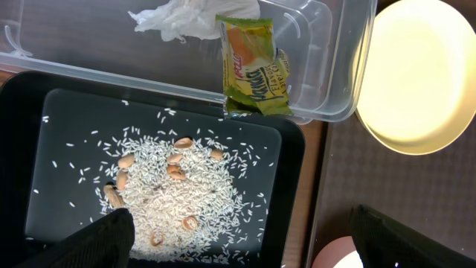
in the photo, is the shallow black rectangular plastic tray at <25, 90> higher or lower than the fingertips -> higher
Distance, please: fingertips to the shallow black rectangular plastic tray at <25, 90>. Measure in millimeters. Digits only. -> 230
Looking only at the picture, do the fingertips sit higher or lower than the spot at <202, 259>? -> higher
